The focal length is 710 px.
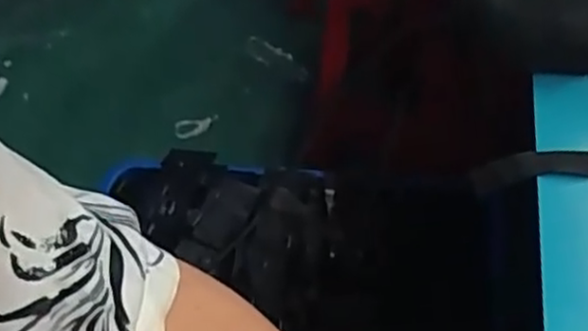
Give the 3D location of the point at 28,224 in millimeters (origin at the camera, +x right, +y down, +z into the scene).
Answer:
(-92, 20, 265)

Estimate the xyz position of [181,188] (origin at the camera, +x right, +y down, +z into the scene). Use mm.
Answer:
(-144, 29, 958)

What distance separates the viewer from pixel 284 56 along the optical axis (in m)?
1.832

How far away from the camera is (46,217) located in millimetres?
273

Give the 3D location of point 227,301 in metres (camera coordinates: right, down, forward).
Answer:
(-0.030, 0.063, 0.342)

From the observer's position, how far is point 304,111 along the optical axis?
1.632 m

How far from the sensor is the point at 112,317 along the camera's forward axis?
0.942ft

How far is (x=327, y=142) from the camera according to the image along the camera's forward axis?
1.567 m

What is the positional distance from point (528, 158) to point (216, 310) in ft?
0.783

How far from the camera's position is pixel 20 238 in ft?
0.855

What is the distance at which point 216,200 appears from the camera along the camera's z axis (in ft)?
3.117

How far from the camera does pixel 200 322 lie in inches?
12.84

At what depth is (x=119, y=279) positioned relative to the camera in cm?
29.6
